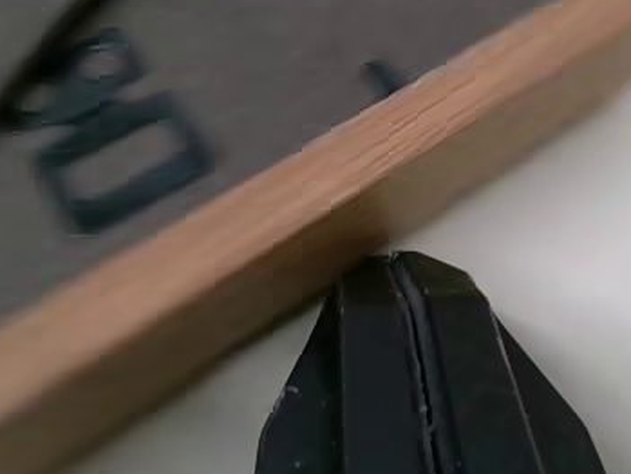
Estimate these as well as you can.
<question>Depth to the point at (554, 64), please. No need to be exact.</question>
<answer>I'd estimate 9 cm.</answer>
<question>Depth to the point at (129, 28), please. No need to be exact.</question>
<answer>I'd estimate 11 cm.</answer>
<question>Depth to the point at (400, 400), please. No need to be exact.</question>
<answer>I'd estimate 6 cm.</answer>
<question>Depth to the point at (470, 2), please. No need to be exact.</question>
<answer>I'd estimate 10 cm.</answer>
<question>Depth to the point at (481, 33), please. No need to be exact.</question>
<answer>I'd estimate 10 cm.</answer>
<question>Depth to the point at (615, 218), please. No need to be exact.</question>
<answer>I'd estimate 10 cm.</answer>
